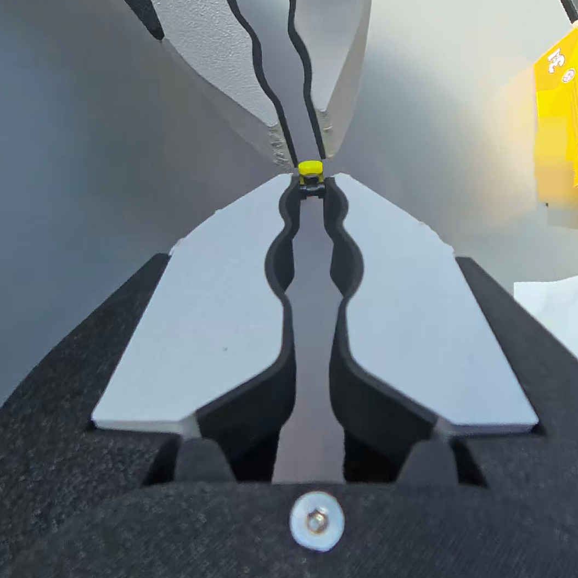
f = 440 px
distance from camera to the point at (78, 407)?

The point at (78, 407) sits about 70mm away.

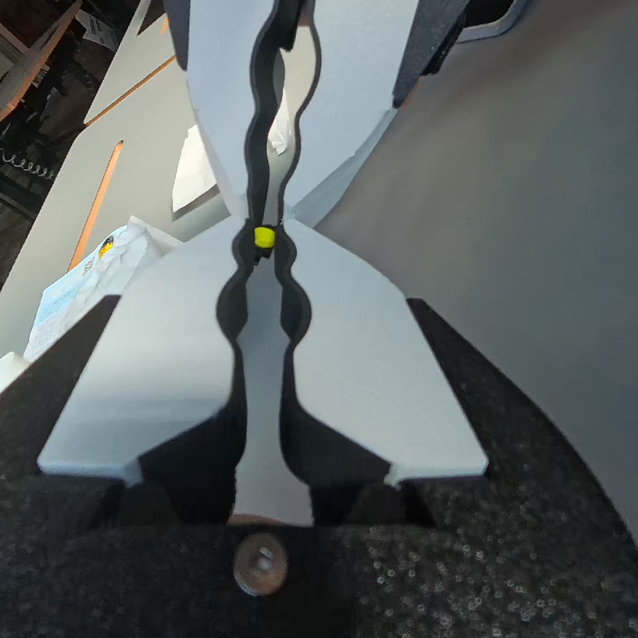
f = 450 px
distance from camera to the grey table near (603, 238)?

The grey table near (603, 238) sits about 196mm away.

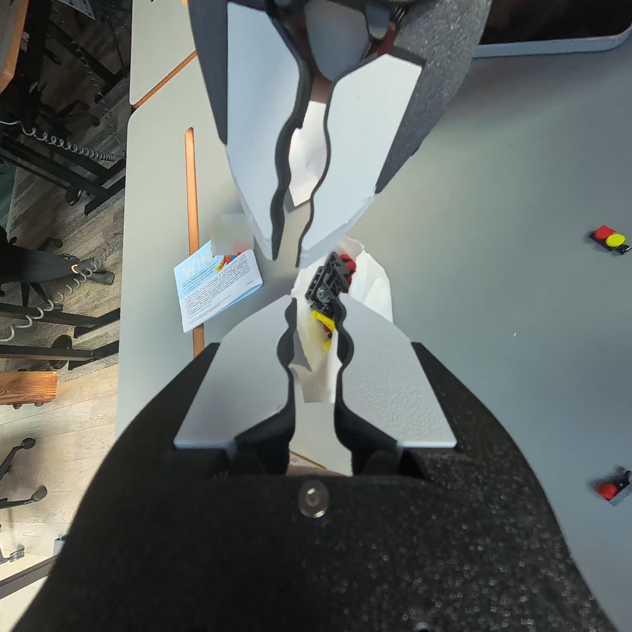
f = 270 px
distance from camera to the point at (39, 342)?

The point at (39, 342) sits about 2074mm away.

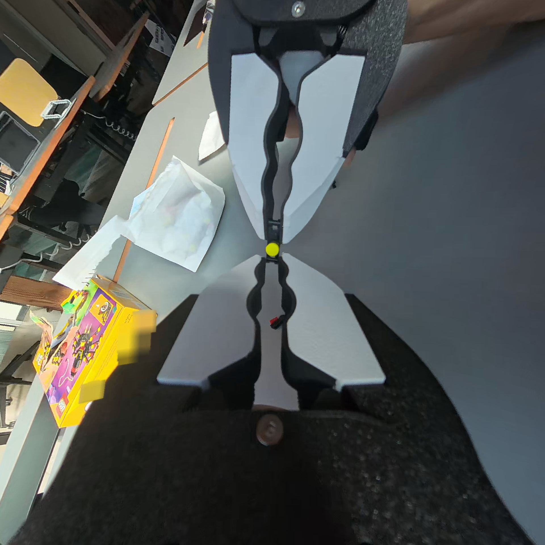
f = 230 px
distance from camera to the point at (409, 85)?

The point at (409, 85) sits about 240mm away.

